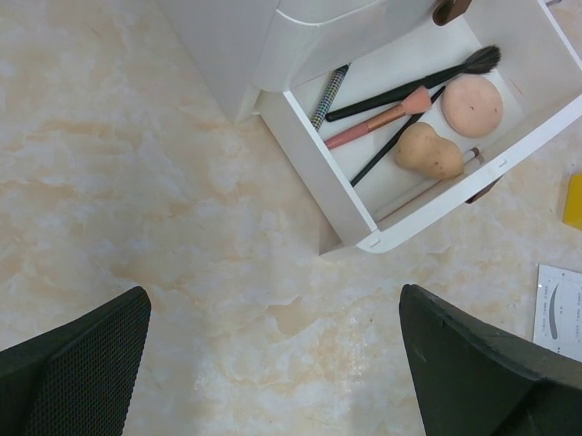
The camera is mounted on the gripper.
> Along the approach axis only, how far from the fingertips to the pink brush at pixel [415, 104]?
Along where the gripper points, the separation between its tips and the pink brush at pixel [415, 104] is 24.6 cm.
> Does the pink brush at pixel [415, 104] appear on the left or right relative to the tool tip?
With the gripper as reference, the pink brush at pixel [415, 104] sits to the right.
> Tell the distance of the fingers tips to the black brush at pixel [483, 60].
From the fingertips, the distance to the black brush at pixel [483, 60] comes to 35.3 cm.
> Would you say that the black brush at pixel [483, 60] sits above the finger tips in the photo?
Yes.
